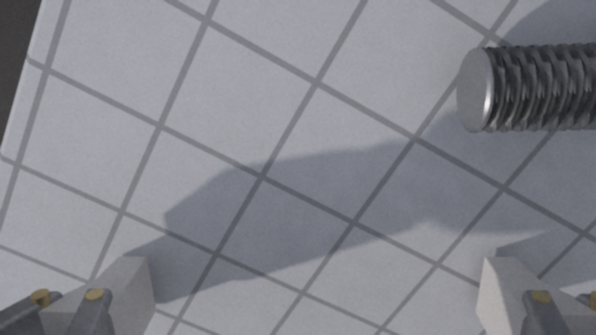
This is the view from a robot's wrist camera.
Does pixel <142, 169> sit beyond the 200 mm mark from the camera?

nope

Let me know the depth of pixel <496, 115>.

90 mm

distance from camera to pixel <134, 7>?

104 mm

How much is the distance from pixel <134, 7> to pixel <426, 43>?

74 mm

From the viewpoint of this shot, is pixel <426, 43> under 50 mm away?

nope

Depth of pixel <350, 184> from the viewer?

124 mm

